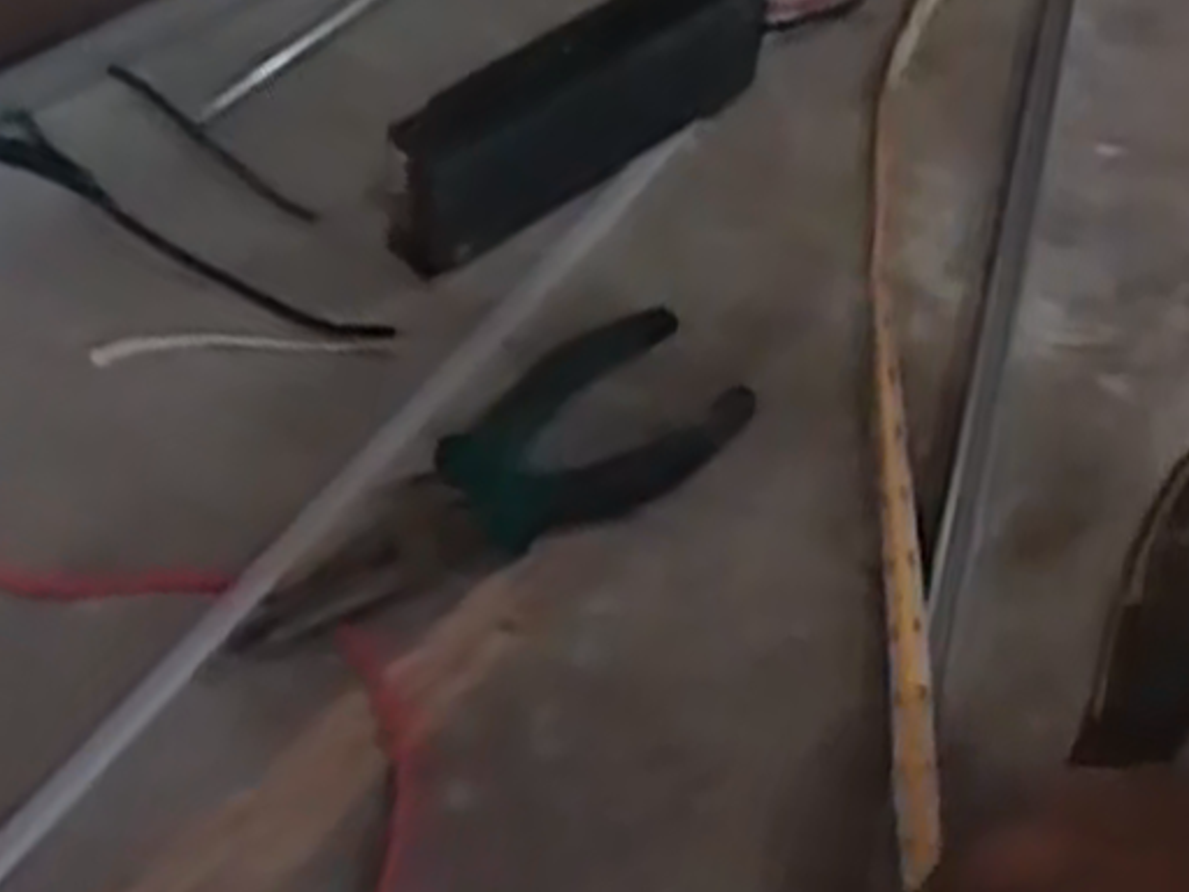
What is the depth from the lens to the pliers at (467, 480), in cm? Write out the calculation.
Opposite edges: (246, 623), (675, 334)
Physical span across the line of sight ≈ 14.1 cm
Span in the image = √((675 - 246)² + (623 - 334)²) = 517 px
Focal length ≈ 1830 px
Depth = focal length · physical span / span in the image = 1830 · 14.1 / 517 = 49.9 cm
